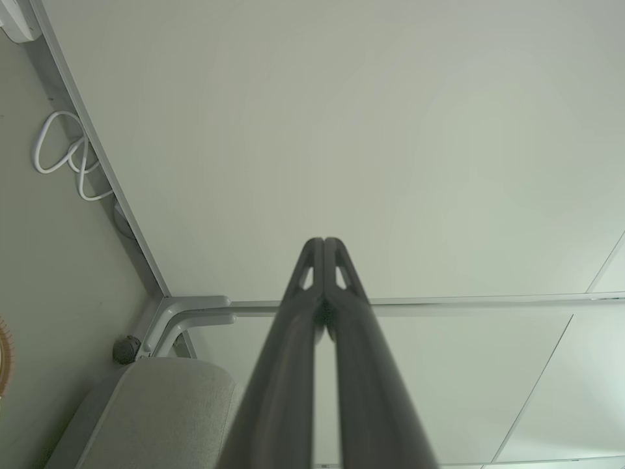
In terms of depth, which comes first from the camera: pixel <534, 163> or pixel <506, 363>?
(A) pixel <506, 363>
(B) pixel <534, 163>
(B) pixel <534, 163>
In terms of depth, which comes first from the camera: pixel <547, 114> or pixel <499, 200>?
(A) pixel <547, 114>
(B) pixel <499, 200>
(A) pixel <547, 114>
In terms of depth, which comes first from the camera: pixel <121, 160> or pixel <8, 281>?
(A) pixel <121, 160>
(B) pixel <8, 281>
(B) pixel <8, 281>
Roughly how far is pixel <534, 163> from pixel <242, 82> in the actual scene?
(A) 334 mm
(B) 599 mm
(B) 599 mm
